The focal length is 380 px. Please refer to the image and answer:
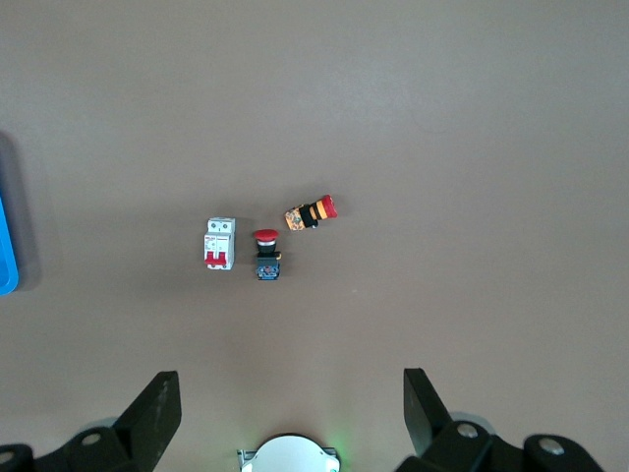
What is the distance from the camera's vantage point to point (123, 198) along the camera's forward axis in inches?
23.78

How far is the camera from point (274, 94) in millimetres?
569

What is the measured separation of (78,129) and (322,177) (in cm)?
38.3

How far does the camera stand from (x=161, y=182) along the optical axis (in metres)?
0.60

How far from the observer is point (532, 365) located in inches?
27.03

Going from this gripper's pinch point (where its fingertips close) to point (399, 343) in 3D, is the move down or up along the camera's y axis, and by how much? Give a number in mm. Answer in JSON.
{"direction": "down", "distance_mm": 128}

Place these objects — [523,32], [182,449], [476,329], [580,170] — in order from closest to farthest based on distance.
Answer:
1. [523,32]
2. [580,170]
3. [476,329]
4. [182,449]

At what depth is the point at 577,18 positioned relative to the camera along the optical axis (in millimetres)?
548

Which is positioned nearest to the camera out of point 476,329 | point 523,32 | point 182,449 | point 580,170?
point 523,32

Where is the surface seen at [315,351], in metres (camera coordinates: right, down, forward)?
(-0.002, 0.202, 0.674)

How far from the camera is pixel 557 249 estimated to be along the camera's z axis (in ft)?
2.08

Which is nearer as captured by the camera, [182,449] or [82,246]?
[82,246]

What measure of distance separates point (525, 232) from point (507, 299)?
12.0 cm

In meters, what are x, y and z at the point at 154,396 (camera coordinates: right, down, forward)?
(-0.054, 0.053, 0.127)

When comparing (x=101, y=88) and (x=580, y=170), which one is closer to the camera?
(x=101, y=88)

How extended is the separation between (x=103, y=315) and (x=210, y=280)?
0.657 ft

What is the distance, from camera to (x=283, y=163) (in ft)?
1.95

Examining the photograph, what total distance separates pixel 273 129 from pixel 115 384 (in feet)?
1.76

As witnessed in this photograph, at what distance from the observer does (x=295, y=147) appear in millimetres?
588

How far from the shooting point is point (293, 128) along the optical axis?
0.58 m

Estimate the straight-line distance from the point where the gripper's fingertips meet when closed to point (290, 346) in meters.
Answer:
0.53

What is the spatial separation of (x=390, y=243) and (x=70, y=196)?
52.2 centimetres

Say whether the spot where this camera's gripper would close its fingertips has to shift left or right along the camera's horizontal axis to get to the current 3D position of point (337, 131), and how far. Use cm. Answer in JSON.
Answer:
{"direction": "right", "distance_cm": 4.2}

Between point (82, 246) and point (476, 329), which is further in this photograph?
point (476, 329)

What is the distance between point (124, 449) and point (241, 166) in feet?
1.72

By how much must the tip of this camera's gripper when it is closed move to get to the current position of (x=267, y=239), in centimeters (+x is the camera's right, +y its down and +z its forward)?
(-6.6, -5.7, 43.0)

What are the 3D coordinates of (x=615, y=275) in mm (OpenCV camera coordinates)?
(513, 66, 646)
